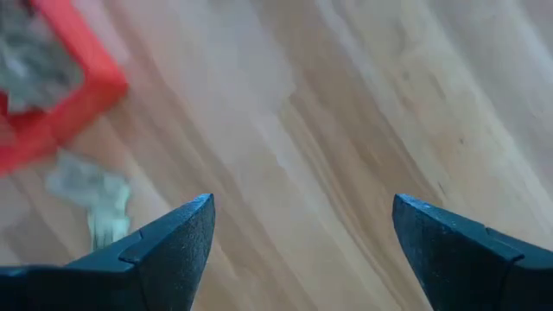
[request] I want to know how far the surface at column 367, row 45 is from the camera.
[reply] about 18.5 cm
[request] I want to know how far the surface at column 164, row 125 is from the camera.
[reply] about 20.3 cm
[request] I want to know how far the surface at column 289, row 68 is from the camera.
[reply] about 19.1 cm
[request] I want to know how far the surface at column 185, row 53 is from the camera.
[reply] about 19.6 cm
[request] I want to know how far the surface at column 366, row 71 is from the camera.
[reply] about 18.7 cm
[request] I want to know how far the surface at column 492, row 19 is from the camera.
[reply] about 17.7 cm
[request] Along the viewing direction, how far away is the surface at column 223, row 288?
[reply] about 21.0 cm
